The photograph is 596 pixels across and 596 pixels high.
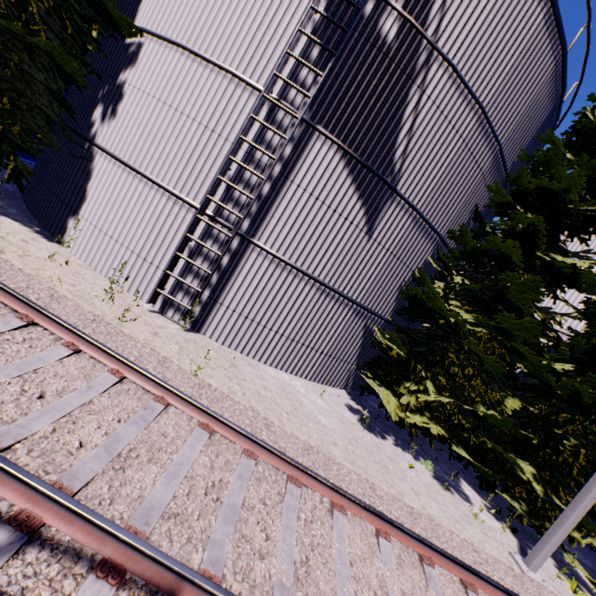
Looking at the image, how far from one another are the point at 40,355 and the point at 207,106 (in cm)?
629

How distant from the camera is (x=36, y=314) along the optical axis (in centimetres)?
448

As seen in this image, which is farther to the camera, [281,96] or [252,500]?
[281,96]

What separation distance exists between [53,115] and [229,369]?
8803 mm

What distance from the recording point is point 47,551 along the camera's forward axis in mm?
2281

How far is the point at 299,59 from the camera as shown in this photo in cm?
651

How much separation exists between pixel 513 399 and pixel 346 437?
5193mm

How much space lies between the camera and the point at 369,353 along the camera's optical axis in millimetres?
10117

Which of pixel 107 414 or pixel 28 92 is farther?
pixel 28 92

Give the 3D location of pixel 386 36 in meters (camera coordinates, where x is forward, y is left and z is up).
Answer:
(6.89, -2.06, 6.04)

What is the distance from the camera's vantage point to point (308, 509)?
13.6ft

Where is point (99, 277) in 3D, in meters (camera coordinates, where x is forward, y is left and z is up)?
(7.52, 5.01, 0.50)

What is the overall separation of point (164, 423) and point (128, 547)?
1.76 m

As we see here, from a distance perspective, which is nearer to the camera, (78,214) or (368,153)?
(368,153)

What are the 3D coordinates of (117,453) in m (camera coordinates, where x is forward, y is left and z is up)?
(3.35, 2.02, -1.74)

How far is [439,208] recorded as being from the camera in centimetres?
878

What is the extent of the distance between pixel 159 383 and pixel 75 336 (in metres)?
1.45

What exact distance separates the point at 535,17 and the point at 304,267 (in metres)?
8.76

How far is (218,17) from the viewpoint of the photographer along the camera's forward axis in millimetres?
6980

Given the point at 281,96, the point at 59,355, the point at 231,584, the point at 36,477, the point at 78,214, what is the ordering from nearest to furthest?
the point at 36,477
the point at 231,584
the point at 59,355
the point at 281,96
the point at 78,214

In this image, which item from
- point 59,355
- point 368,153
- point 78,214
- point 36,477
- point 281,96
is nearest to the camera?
point 36,477

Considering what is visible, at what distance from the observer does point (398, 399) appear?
8.78 metres

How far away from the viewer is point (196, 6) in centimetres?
709
